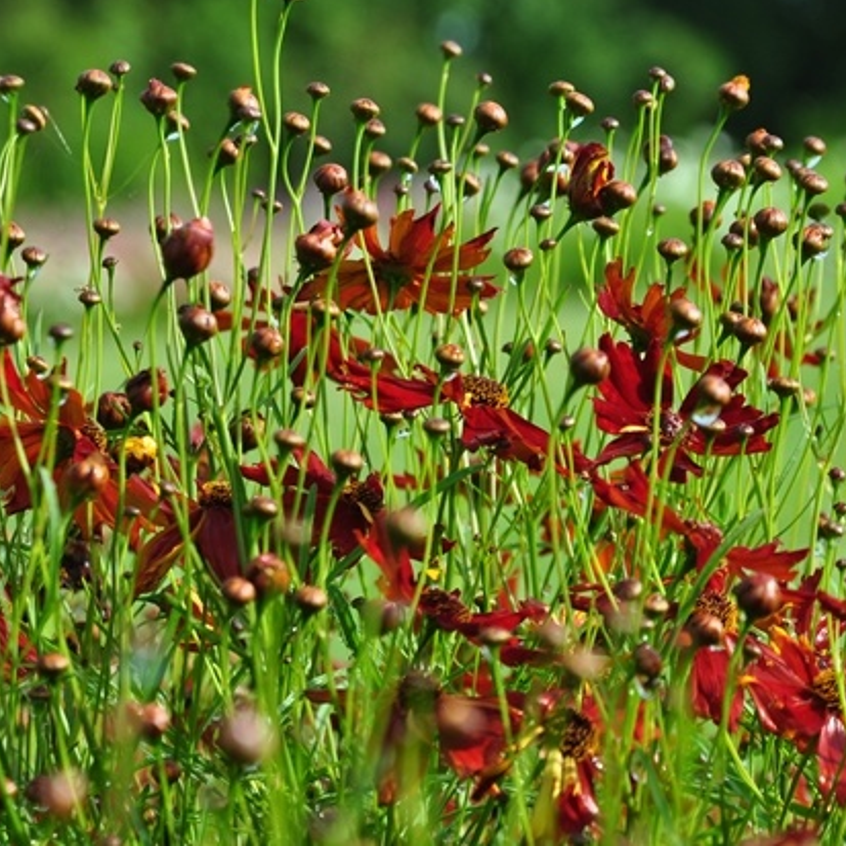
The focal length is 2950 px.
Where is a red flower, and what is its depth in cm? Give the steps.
Location: (408, 269)
Opposite edges: (302, 287), (484, 261)
Span in the image = sqrt((484 - 302)^2 + (287 - 261)^2) = 184 px
True span: about 4.2 cm
Distance = focal length * true span / span in the image = 2950 * 4.2 / 184 = 67.3 cm
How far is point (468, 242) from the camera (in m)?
0.672
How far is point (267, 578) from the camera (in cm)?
63.6
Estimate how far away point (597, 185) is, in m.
0.670
